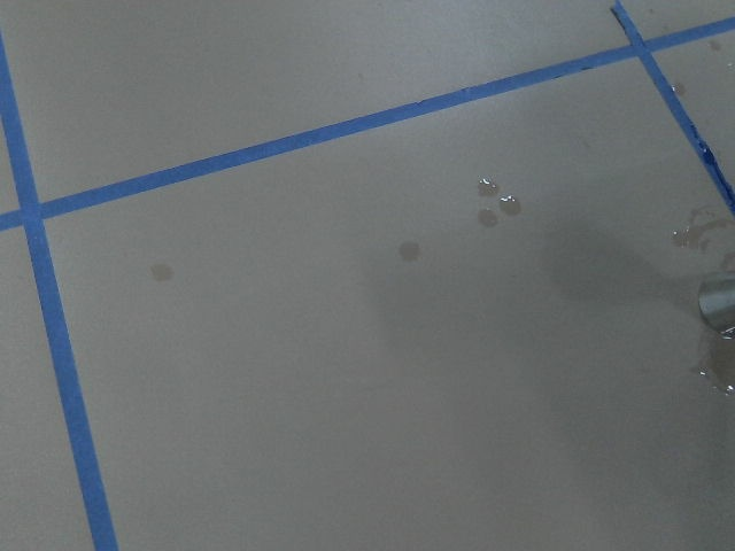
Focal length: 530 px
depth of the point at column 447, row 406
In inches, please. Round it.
Approximately 11 inches.
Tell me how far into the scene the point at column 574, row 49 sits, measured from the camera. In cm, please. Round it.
It's about 36 centimetres away.
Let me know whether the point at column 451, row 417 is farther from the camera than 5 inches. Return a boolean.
True
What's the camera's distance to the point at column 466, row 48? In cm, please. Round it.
Somewhere near 36 centimetres.
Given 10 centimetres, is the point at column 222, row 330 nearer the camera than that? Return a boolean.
False
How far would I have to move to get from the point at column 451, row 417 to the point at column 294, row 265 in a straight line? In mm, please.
Approximately 120 millimetres.
